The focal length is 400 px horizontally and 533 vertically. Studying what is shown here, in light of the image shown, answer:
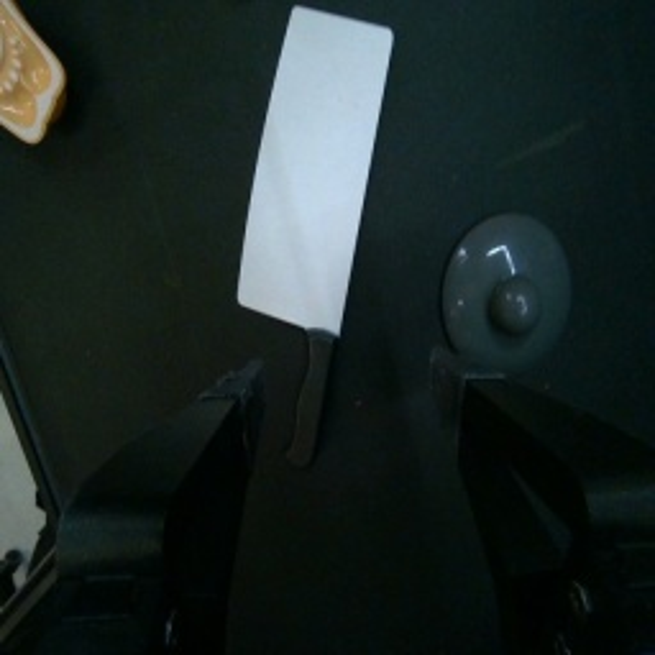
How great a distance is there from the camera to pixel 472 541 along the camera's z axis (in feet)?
0.836

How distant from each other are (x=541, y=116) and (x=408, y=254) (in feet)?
0.289

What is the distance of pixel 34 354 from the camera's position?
0.272 meters

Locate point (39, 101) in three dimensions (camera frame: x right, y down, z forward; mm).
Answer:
(-165, -98, 228)

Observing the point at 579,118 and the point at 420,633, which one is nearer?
the point at 579,118

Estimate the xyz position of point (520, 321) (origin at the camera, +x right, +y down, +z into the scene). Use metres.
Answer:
(0.097, -0.003, 0.201)

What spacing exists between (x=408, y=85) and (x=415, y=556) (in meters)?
0.216

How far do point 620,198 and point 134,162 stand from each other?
0.915 ft

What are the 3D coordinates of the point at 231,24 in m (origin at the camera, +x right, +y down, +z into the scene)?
(-0.054, -0.129, 0.224)

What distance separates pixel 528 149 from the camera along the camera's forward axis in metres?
0.216

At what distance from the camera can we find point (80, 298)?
10.31 inches

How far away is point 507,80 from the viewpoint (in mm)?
212

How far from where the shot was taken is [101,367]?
0.878 ft

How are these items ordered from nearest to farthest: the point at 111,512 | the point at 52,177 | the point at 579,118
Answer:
the point at 111,512 < the point at 579,118 < the point at 52,177

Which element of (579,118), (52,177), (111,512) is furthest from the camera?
(52,177)

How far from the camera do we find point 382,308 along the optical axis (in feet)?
0.783

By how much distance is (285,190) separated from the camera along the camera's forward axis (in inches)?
9.21

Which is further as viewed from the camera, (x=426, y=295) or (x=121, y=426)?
(x=121, y=426)

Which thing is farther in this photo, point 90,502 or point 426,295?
point 426,295

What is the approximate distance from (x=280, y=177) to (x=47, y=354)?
0.607ft

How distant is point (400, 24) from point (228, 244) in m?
0.133

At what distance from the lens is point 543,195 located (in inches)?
8.60

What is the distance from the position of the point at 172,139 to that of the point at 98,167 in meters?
0.051
